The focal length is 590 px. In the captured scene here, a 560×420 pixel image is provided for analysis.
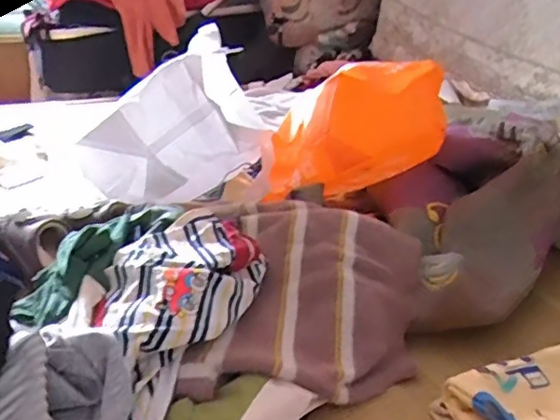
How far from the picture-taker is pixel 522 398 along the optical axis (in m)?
0.640

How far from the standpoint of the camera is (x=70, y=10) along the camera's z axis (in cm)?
186.5

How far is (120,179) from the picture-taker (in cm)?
90.6

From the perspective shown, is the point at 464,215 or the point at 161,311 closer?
the point at 161,311

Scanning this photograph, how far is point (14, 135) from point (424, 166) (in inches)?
37.23

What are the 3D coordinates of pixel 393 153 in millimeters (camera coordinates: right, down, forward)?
(189, -94, 985)

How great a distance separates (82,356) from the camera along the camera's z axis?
0.517m

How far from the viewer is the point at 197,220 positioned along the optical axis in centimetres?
73.3

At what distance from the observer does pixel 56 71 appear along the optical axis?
1.965m

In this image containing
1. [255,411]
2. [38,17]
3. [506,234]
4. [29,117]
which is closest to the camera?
[255,411]

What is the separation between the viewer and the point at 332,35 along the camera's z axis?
2.122 m

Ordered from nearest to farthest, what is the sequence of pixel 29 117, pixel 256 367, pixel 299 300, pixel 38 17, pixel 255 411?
pixel 255 411 < pixel 256 367 < pixel 299 300 < pixel 29 117 < pixel 38 17

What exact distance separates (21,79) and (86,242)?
1803 millimetres

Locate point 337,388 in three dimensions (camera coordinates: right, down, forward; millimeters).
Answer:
(63, 197, 652)

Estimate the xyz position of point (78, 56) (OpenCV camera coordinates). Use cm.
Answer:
(-65.9, -50.3, 193.8)

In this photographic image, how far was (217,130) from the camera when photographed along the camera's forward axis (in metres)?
0.891

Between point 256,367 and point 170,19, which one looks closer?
point 256,367

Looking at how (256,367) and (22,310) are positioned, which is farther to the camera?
(22,310)

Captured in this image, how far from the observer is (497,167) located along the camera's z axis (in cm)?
102.0

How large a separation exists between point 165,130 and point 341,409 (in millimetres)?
458

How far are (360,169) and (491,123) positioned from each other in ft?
1.108

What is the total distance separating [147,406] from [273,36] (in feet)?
5.607

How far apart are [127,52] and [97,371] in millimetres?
1606
